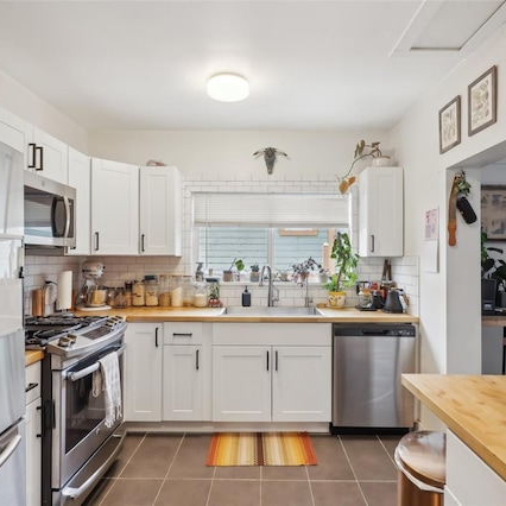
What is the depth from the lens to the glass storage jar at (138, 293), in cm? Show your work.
Opposite edges: (137, 280), (138, 306)
Real span across the view: about 23.3 cm
Span in pixels = sqrt((138 - 137)^2 + (306 - 280)^2) = 26 px
Focal length: about 360 px
Depth = focal length * real span / span in pixels = 360 * 23.3 / 26 = 322.6 cm
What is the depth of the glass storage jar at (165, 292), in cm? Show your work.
Opposite edges: (165, 274), (165, 307)
Real span across the view: about 31.6 cm
Span in pixels = 307 - 274 = 33 px
Depth = focal length * real span / span in pixels = 360 * 31.6 / 33 = 344.7 cm
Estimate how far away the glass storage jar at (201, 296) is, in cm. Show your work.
Opposite edges: (200, 281), (200, 307)
Real span across the view: about 24.4 cm
Span in pixels = 307 - 281 = 26 px
Depth = focal length * real span / span in pixels = 360 * 24.4 / 26 = 337.8 cm
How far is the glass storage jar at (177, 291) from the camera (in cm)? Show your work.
Opposite edges: (177, 275), (177, 307)
Real span across the view: about 29.8 cm
Span in pixels = 307 - 275 = 32 px
Depth = focal length * real span / span in pixels = 360 * 29.8 / 32 = 335.2 cm
